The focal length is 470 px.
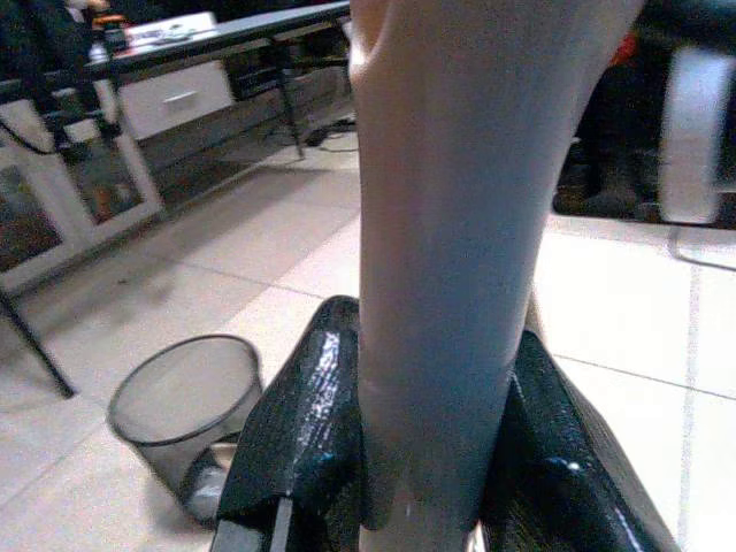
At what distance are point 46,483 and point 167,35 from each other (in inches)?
45.78

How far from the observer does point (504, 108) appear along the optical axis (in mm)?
54

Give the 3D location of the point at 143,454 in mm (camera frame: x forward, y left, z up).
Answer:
(678, 331, -262)

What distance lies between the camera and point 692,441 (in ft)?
2.459

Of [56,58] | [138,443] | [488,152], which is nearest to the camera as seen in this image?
[488,152]

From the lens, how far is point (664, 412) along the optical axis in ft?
2.605

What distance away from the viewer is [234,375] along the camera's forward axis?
0.785 meters

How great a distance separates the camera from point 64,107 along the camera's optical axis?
92.2 cm

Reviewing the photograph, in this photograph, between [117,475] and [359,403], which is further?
[117,475]

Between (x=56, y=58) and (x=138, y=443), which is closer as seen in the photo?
(x=138, y=443)

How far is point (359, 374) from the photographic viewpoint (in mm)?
62

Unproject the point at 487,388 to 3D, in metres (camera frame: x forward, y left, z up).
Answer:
(0.059, -0.015, -0.014)

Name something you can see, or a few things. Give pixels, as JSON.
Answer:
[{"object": "brush handle", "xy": [459, 231]}]

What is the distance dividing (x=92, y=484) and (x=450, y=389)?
3.345 feet

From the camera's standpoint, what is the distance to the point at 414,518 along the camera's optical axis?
0.210ft

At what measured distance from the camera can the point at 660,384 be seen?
2.739 feet

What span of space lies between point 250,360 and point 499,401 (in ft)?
2.364

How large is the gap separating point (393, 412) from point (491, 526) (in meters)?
0.022
